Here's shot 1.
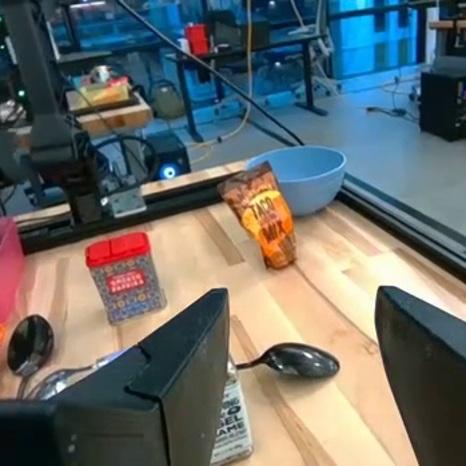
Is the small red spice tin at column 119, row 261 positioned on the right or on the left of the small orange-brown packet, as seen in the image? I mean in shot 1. Left
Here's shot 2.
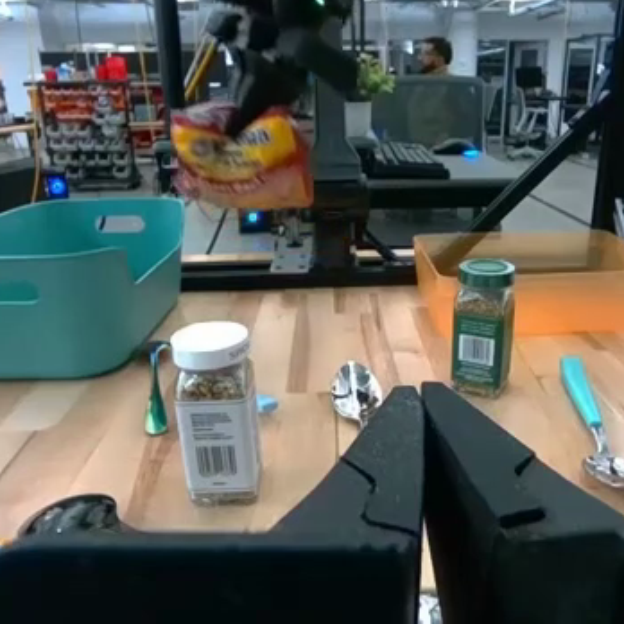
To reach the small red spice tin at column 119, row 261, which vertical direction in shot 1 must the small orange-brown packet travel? Down
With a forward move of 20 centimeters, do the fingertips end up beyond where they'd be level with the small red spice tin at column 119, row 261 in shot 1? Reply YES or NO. NO
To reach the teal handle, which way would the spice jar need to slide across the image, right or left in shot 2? Right
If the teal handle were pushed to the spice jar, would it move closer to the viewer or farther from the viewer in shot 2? Closer
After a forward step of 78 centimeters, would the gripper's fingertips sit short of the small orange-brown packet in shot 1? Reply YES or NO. NO
